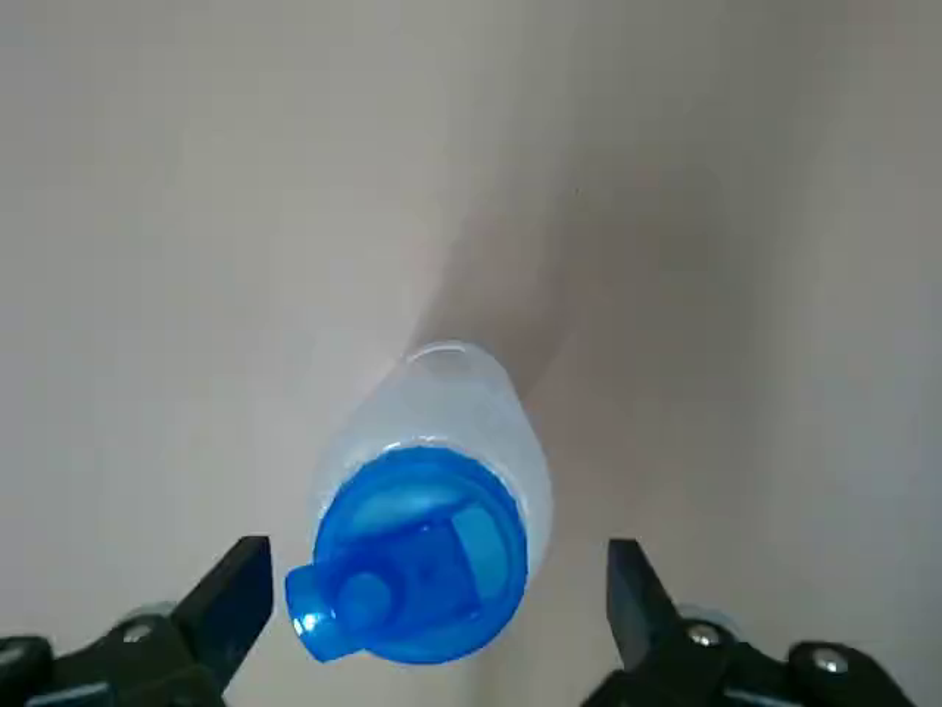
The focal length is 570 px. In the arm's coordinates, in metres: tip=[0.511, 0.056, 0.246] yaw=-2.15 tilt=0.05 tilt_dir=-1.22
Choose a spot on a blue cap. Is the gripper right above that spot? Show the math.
Blue cap: at (415, 557)
Spot straight below the gripper: (443, 546)
Offset right in the image ≈ -0.006 m
Offset up in the image ≈ 0.001 m
Image right, in the arm's axes = (cos(yaw), sin(yaw)) = (cos(-2.15), sin(-2.15)) = (-0.547, -0.837)
Image up, in the arm's axes = (-sin(yaw), cos(yaw)) = (0.837, -0.547)
Move = offset right × image right + offset up × image up = -0.006 × (-0.547, -0.837) + 0.001 × (0.837, -0.547) = (0.004, 0.004) m
Target = tip + move = (0.511, 0.056) + (0.004, 0.004) = (0.515, 0.060) m
Distance to move = √(0.004² + 0.004²) = 0.006 m
Lined up (within 0.02 m)? 0.006 < 0.02, so yes
